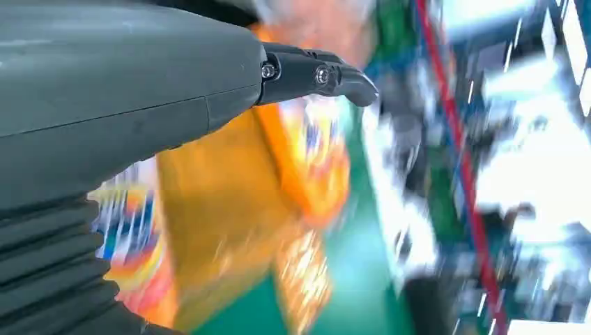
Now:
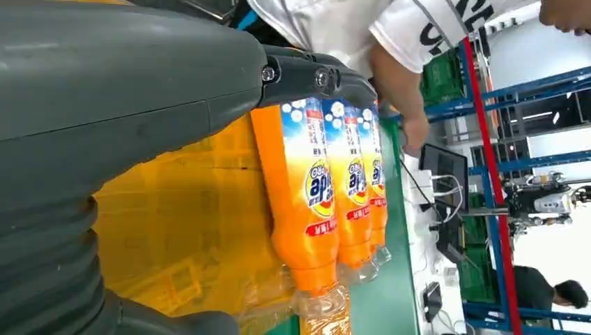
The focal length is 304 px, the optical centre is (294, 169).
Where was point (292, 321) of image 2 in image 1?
[268, 283]
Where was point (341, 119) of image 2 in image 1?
hidden
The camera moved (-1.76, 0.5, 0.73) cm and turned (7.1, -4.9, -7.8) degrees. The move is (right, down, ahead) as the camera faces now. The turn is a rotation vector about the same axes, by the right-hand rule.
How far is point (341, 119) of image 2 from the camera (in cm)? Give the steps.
Match in image 1: hidden, so can't triangulate
Depth: about 38.0 cm
